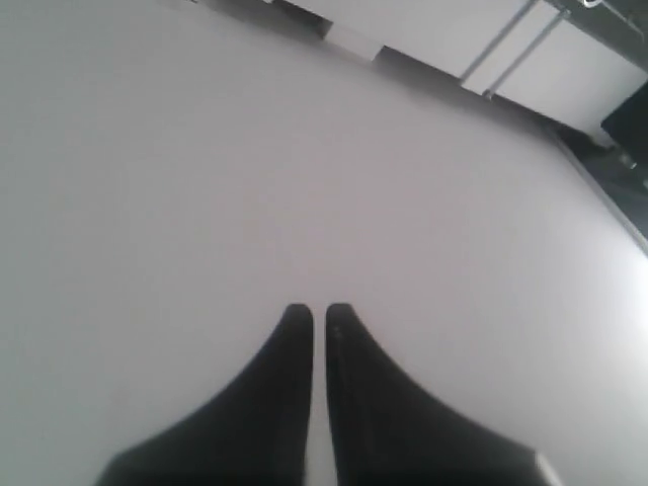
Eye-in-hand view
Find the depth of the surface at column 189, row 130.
1123 mm.
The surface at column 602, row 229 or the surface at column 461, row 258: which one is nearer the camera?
The surface at column 461, row 258.
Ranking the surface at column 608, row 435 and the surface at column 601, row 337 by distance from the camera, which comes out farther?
The surface at column 601, row 337.
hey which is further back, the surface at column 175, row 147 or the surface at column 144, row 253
The surface at column 175, row 147.
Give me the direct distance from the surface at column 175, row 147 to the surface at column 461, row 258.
778 mm.
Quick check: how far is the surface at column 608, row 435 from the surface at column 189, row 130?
1181 mm.
